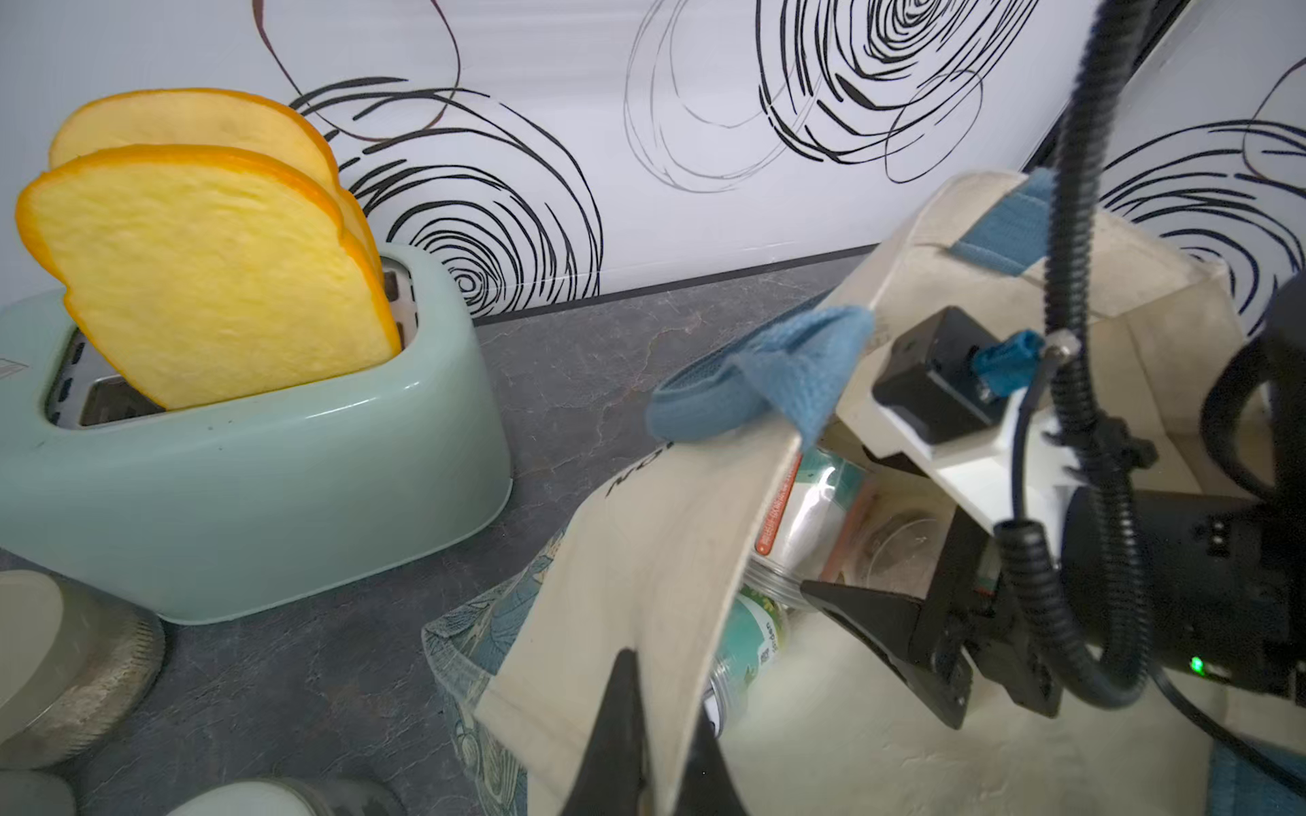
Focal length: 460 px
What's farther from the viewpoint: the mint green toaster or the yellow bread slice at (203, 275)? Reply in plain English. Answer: Checking the mint green toaster against the yellow bread slice at (203, 275), the farther from the camera turns out to be the mint green toaster.
